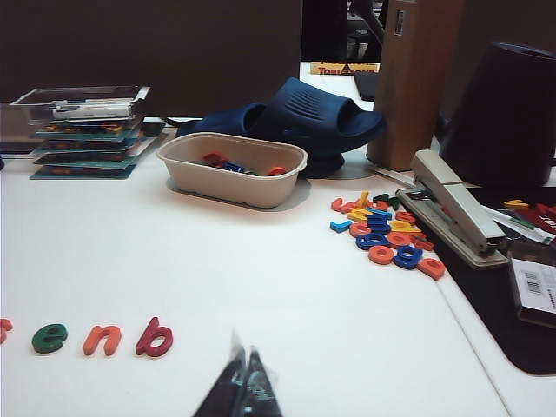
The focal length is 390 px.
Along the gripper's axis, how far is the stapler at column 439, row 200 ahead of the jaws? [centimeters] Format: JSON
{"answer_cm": 31.3}
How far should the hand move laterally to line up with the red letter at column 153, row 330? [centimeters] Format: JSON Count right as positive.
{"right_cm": -9.1}
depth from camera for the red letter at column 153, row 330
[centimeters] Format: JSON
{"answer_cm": 29.7}
